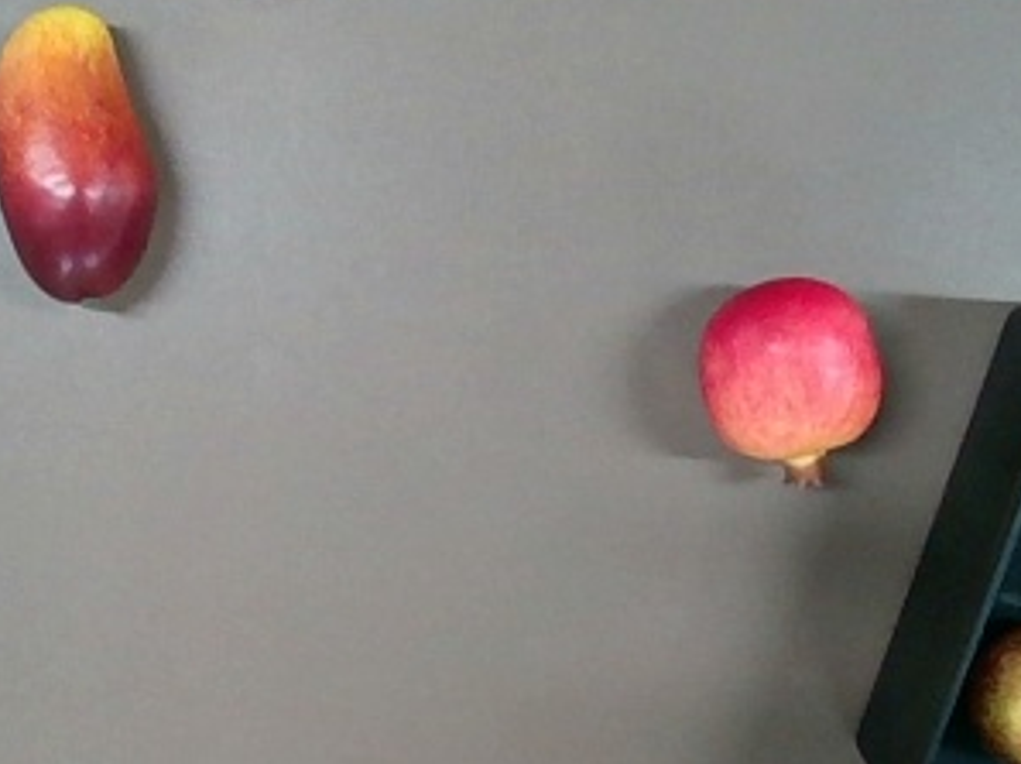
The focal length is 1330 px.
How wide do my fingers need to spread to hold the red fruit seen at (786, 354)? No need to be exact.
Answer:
0.08 meters.
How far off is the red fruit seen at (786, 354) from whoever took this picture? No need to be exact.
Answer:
0.53 meters.
